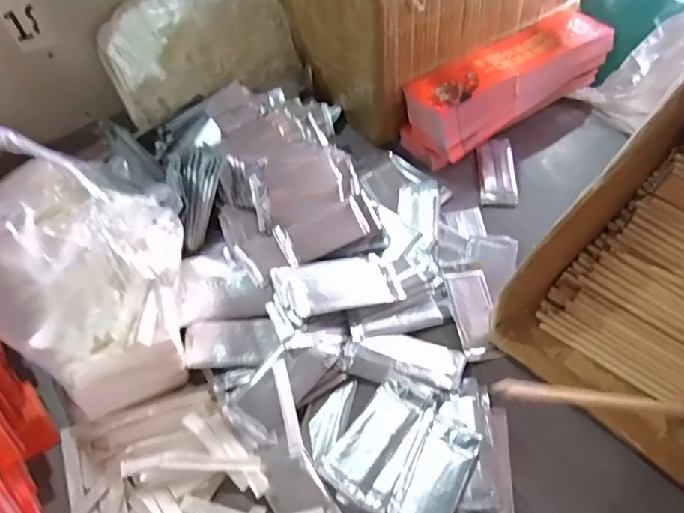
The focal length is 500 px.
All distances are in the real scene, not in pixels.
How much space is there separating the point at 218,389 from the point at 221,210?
20.9 centimetres

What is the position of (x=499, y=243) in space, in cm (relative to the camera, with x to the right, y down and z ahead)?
(18.9, -1.6, 58.7)

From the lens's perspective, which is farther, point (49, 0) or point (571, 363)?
point (49, 0)

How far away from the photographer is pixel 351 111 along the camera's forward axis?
75.2 cm

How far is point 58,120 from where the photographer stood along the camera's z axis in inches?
30.21

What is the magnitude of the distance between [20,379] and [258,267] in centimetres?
26.0

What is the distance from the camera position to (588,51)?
74.8 cm

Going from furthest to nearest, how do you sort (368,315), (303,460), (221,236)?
(221,236)
(368,315)
(303,460)

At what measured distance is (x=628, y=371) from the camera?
0.478 metres

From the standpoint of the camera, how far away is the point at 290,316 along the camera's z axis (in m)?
0.527

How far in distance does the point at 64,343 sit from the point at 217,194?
0.225 meters

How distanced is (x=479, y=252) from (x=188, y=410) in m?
0.358

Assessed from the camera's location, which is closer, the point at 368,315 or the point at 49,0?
the point at 368,315

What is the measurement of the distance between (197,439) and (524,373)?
32.9 centimetres

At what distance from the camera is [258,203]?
58.0 centimetres

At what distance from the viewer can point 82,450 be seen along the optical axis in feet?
1.663

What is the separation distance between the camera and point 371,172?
66.4cm

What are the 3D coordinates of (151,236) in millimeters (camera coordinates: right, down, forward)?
(-171, -17, 486)

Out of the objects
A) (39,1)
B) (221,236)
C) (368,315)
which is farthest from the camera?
(39,1)

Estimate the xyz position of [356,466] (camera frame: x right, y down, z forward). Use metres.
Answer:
(0.015, 0.198, 0.462)

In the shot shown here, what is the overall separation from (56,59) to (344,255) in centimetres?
48.2

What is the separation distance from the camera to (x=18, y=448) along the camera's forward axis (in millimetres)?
492

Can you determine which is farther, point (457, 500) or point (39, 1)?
point (39, 1)
